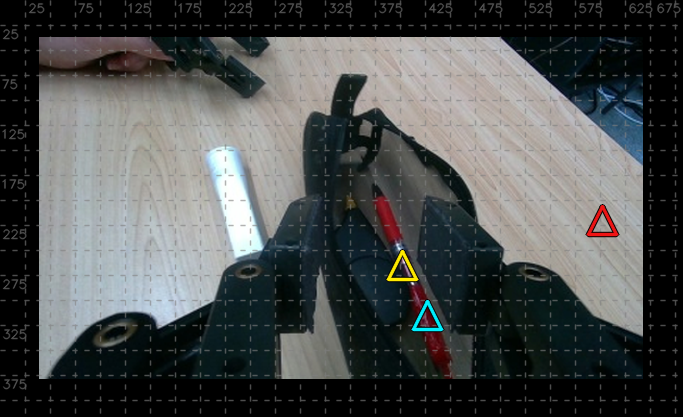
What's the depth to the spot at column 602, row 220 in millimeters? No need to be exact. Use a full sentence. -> As far as I can tell, the spot at column 602, row 220 is 284 mm from the camera.
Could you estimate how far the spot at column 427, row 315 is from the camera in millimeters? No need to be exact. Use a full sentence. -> The spot at column 427, row 315 appears at a camera distance of 195 mm.
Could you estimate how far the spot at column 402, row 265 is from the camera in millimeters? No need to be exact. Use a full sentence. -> The camera sees the spot at column 402, row 265 at a depth of 216 mm.
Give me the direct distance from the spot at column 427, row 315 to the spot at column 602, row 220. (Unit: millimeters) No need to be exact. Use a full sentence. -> As the crow flies, the spot at column 427, row 315 to the spot at column 602, row 220 is 215 mm.
